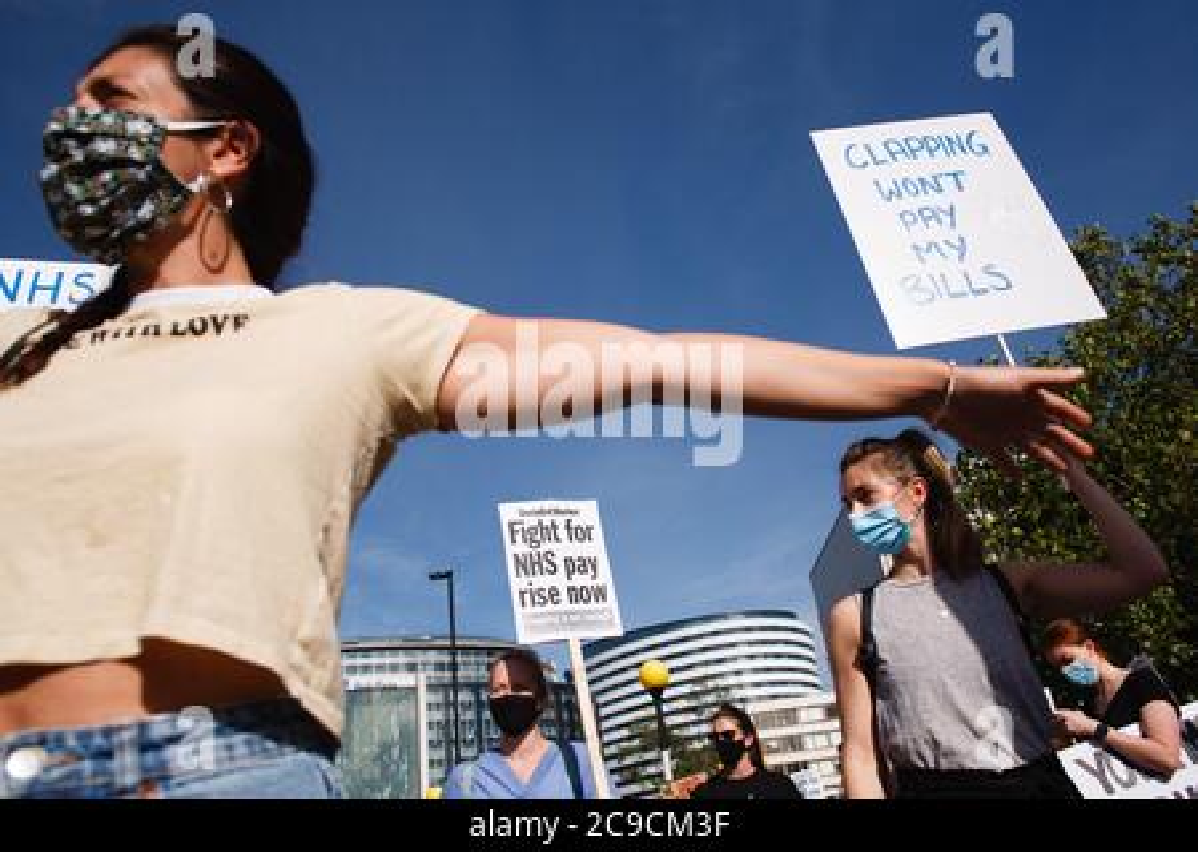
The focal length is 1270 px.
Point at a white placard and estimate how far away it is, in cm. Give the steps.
Pixel: (951, 230)
Opposite edges: (818, 131), (1066, 323)
Size in pixels = √((1066 - 818)² + (323 - 131)²) = 314 px
Actual size ≈ 67.5 cm
Distance from the camera = focal length × actual size / size in pixels = 1270 × 67.5 / 314 = 273.0 cm
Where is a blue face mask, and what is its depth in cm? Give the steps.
Pixel: (882, 528)
Opposite edges: (850, 520), (909, 536)
Size in pixels = √((909 - 850)² + (536 - 520)²) = 61 px
Actual size ≈ 10.3 cm
Distance from the camera = focal length × actual size / size in pixels = 1270 × 10.3 / 61 = 214.4 cm
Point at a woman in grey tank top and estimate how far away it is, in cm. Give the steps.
Pixel: (957, 632)
Opposite edges: (933, 443), (941, 794)
Size in pixels = √((941 - 933)² + (794 - 443)²) = 351 px
Actual size ≈ 55.1 cm
Distance from the camera = focal length × actual size / size in pixels = 1270 × 55.1 / 351 = 199.4 cm
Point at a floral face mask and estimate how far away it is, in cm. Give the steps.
Pixel: (113, 177)
Opposite edges: (43, 190), (224, 123)
Size in pixels = √((224 - 43)² + (190 - 123)²) = 193 px
Actual size ≈ 19.0 cm
Distance from the camera = focal length × actual size / size in pixels = 1270 × 19.0 / 193 = 125.0 cm
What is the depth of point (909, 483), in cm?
219.9
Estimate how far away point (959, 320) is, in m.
2.623
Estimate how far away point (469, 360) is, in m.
1.158
